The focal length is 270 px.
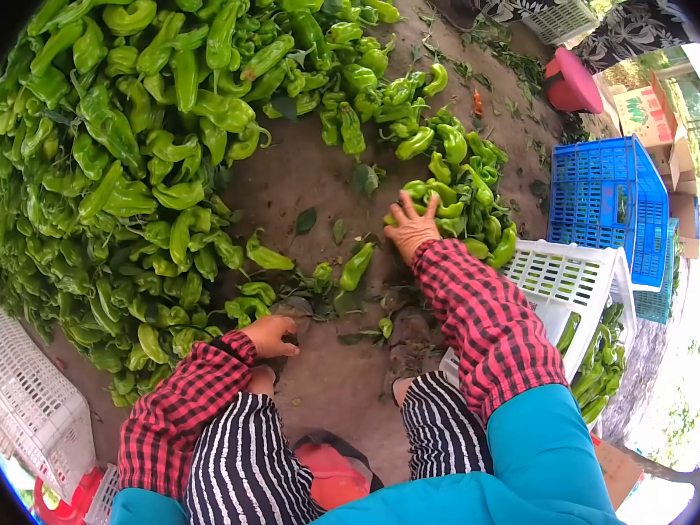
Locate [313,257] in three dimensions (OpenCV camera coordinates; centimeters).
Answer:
(-7.5, -0.9, 54.5)

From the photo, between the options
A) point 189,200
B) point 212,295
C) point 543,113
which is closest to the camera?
point 189,200

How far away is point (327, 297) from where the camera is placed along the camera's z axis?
553 millimetres

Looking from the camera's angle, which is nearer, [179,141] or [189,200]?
[179,141]

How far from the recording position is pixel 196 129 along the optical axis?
352 millimetres

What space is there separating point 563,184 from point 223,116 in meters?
0.893

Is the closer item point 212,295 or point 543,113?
point 212,295

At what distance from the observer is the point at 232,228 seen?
506mm

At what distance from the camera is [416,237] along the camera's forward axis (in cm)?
45.1

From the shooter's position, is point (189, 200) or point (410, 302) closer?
point (189, 200)

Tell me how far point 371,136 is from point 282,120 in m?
0.184

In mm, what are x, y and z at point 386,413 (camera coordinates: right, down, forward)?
(94, 397, 621)

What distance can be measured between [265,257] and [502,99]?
2.441 ft

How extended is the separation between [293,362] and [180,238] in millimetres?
355

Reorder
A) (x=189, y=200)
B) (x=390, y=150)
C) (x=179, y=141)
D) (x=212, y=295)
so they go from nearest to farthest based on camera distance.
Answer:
(x=179, y=141) < (x=189, y=200) < (x=212, y=295) < (x=390, y=150)

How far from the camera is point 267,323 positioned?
39.6 cm

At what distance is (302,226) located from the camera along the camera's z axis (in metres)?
0.530

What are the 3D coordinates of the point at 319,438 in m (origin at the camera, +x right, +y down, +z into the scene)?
(-0.081, 0.450, 0.577)

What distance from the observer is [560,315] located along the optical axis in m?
0.376

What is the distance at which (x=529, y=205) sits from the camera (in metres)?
0.642

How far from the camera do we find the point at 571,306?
0.362 metres

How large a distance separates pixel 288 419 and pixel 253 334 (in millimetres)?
355

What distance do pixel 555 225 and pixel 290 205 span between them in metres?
0.753
